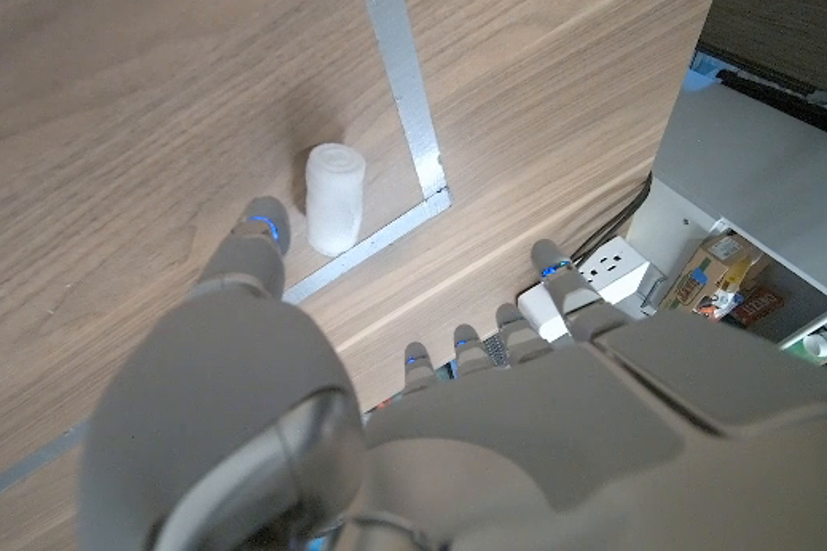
Distance from camera: which is greater, the white power strip or the white bandage roll? -> the white power strip
How far are the white power strip at (612, 269) and the white bandage roll at (337, 166) from each other? Round it. Write numbers in words. -> thirty-seven centimetres
how wide is the white bandage roll, more than 2 centimetres? Write 1 for yes and 0 for no. -> 1
